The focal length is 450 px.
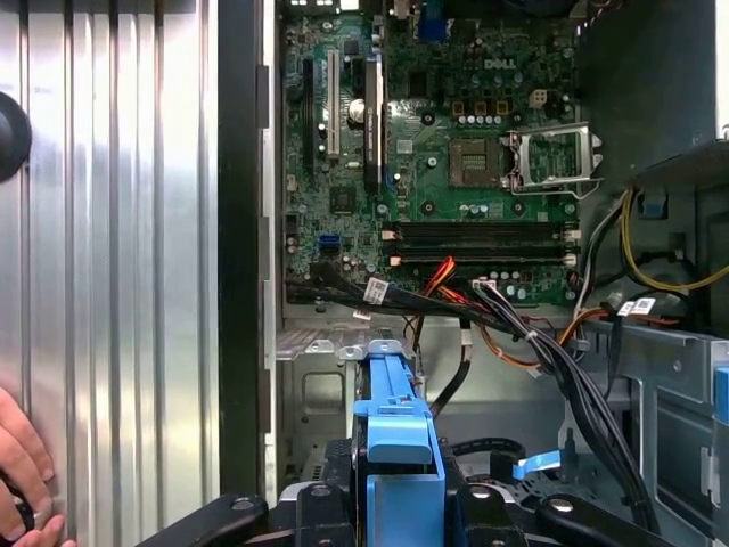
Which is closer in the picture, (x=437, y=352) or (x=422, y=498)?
(x=422, y=498)

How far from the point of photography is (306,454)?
0.39 m

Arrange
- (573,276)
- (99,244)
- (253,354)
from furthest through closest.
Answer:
1. (99,244)
2. (573,276)
3. (253,354)

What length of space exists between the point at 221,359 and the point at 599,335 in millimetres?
272

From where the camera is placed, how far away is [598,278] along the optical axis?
385 mm

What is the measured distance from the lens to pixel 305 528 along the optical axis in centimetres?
9.2

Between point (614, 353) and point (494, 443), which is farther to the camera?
point (614, 353)

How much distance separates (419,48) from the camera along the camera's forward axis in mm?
378

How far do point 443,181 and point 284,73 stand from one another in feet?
0.53

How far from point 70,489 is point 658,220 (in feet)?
1.85

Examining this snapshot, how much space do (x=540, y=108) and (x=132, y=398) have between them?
42.9cm

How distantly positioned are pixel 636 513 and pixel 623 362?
9.6cm

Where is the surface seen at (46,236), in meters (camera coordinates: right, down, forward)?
(-0.278, -0.037, 0.393)

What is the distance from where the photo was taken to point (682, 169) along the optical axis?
0.30 meters

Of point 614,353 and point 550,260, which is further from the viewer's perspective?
point 550,260

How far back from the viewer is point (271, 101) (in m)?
0.23

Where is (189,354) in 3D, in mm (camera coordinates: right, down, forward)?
(-150, 67, 392)

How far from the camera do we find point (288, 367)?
39.0 centimetres

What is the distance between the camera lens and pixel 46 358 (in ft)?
1.29

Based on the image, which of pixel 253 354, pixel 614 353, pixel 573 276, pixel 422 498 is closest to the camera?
pixel 422 498

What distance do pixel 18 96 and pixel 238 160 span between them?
316 mm

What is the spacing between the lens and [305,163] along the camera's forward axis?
1.231 feet

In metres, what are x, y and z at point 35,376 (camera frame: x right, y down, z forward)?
(-0.287, 0.086, 0.393)
